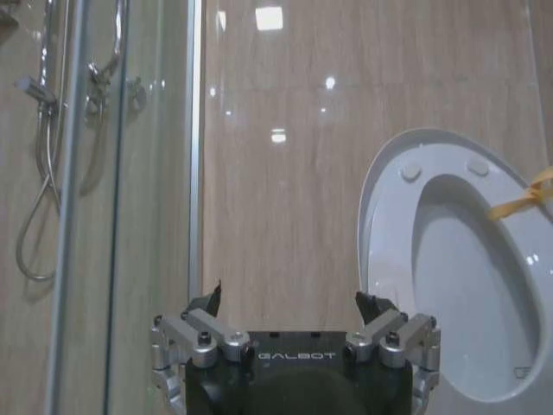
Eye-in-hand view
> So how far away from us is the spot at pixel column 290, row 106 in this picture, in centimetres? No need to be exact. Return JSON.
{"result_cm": 92}
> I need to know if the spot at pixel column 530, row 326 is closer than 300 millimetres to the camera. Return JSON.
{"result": false}
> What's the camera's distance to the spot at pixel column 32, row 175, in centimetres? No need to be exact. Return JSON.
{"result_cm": 89}
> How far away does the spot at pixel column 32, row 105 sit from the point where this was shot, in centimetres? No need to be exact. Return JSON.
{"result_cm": 93}
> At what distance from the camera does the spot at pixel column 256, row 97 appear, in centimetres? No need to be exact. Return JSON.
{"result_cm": 94}
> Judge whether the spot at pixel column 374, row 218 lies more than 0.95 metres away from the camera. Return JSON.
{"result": false}
